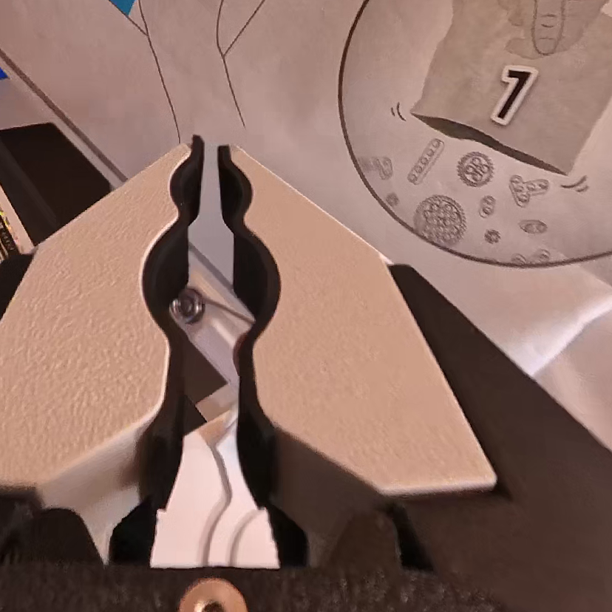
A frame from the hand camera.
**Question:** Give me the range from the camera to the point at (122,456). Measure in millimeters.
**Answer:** Approximately 69 mm

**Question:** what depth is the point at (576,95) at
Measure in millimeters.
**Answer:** Approximately 138 mm

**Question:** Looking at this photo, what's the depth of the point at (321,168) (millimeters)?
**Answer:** Approximately 159 mm

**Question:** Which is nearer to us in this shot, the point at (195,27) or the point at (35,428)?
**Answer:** The point at (35,428)

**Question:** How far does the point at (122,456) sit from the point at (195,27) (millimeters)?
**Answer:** Approximately 129 mm

